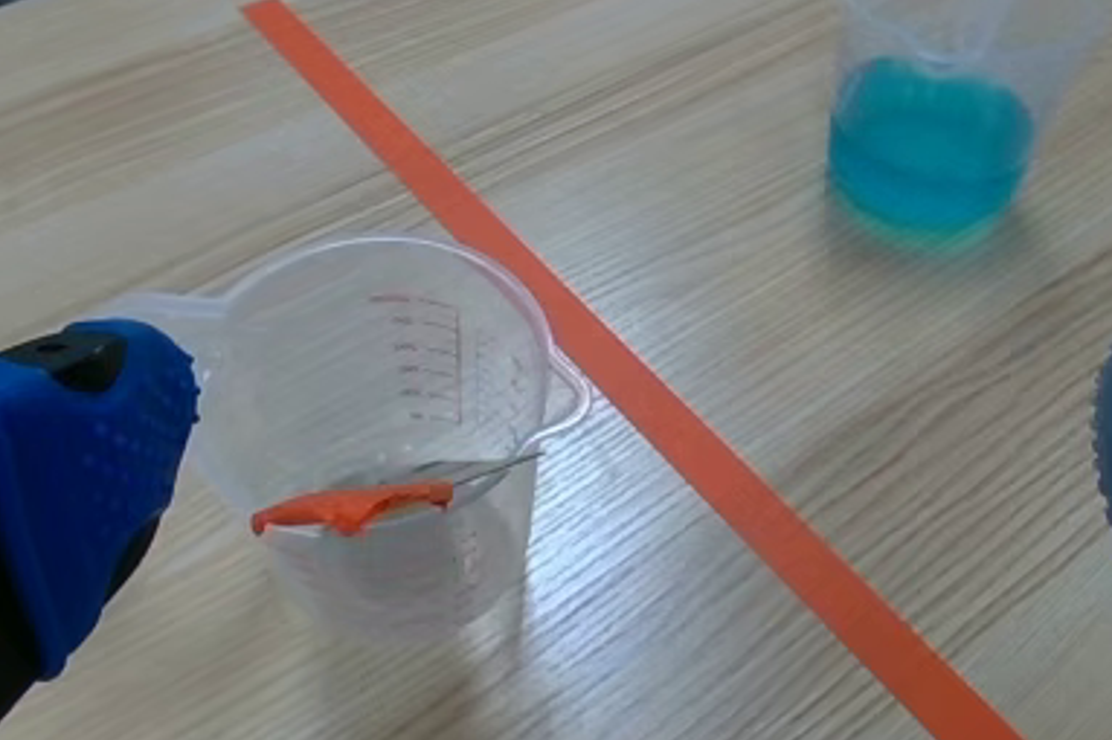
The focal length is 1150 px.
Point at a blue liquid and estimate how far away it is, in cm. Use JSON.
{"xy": [930, 152], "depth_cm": 41.4}
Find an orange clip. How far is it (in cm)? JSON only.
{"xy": [349, 509], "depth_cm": 26.5}
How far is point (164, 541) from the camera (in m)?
0.35
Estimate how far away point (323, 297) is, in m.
0.32
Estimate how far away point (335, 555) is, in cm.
27.9
